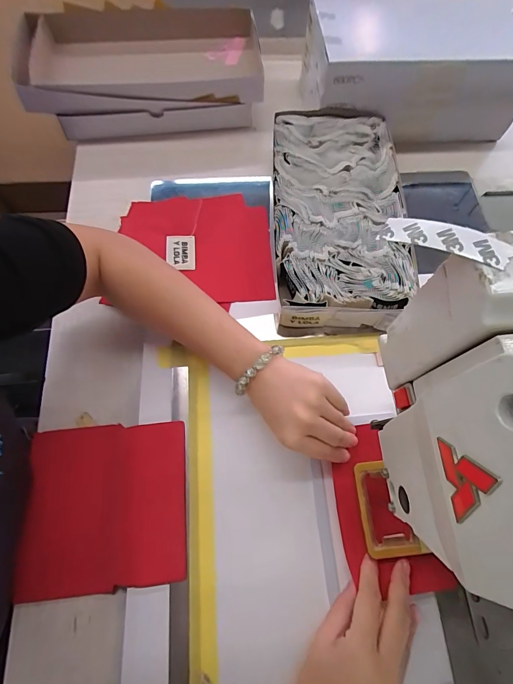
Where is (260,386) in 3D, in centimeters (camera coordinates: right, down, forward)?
(0.5, 4.1, 32.3)

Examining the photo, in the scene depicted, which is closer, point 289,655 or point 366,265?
point 289,655

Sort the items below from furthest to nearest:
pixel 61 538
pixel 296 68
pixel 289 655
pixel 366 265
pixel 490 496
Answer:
pixel 296 68
pixel 366 265
pixel 61 538
pixel 289 655
pixel 490 496

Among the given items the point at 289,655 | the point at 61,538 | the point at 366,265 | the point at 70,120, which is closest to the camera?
the point at 289,655

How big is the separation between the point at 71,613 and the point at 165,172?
1.754 ft

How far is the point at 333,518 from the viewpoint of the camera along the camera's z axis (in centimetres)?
33.2

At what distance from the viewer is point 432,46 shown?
52.2 cm

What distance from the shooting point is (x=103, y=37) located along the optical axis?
0.54 m

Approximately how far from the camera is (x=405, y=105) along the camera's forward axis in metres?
0.48

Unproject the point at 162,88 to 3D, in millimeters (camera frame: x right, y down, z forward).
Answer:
(-124, -341, 468)

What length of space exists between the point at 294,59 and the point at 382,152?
30.6 cm

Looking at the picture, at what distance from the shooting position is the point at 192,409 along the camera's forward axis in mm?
380

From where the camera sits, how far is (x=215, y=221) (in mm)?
456

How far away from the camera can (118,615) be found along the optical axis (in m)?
0.33

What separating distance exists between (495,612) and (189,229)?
0.49 m

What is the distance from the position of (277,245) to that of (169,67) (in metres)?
0.40

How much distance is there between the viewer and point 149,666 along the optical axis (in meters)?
0.30

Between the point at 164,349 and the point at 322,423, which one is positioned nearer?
the point at 322,423

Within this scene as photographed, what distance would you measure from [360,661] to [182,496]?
0.644 feet

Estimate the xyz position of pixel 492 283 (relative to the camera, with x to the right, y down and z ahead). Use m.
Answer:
(0.101, -0.025, 0.144)

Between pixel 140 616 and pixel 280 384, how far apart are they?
0.24 m

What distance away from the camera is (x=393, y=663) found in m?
0.24

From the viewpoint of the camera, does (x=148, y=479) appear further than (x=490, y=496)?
Yes
